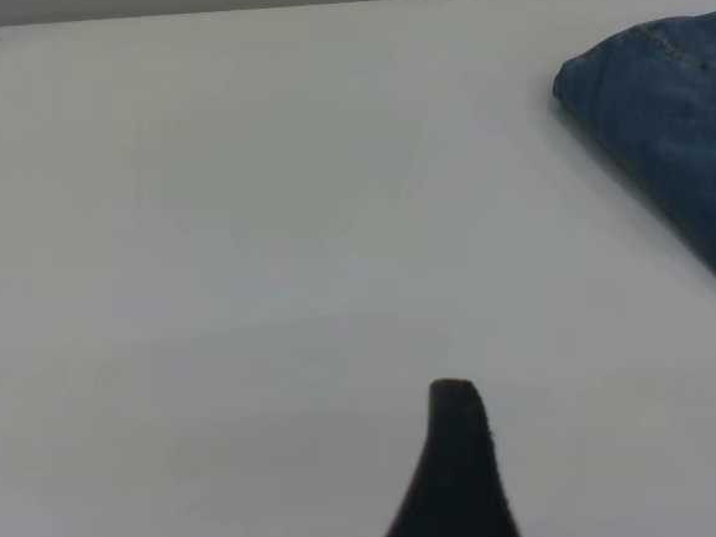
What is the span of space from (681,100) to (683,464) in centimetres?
27.0

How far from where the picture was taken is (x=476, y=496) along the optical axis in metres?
0.090

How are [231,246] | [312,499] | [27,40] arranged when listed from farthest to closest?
[27,40] > [231,246] > [312,499]

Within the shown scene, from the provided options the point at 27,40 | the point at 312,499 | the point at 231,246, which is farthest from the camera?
the point at 27,40

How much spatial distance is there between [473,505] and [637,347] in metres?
0.437

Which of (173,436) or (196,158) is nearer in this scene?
(173,436)

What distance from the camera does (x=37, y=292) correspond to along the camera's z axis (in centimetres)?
52.3

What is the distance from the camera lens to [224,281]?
531 millimetres

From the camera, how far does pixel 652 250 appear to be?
54.2 cm

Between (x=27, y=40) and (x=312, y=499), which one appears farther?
(x=27, y=40)

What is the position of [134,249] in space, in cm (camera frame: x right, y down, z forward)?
(-16.1, -1.4, 54.8)

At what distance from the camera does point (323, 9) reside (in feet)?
2.397

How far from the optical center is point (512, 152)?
1.987 ft

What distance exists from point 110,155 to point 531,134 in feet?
1.111

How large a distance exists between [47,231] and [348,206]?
0.220 m

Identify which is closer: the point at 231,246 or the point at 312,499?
the point at 312,499

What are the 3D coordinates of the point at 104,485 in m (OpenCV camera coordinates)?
(-0.146, 0.126, 0.441)

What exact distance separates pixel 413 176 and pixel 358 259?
3.68 inches

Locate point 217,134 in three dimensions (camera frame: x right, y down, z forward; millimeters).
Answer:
(-116, -110, 623)

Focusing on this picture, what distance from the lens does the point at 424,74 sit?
0.668 m

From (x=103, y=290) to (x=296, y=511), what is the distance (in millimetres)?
209

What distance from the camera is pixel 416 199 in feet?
1.886

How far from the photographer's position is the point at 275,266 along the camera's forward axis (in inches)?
21.20
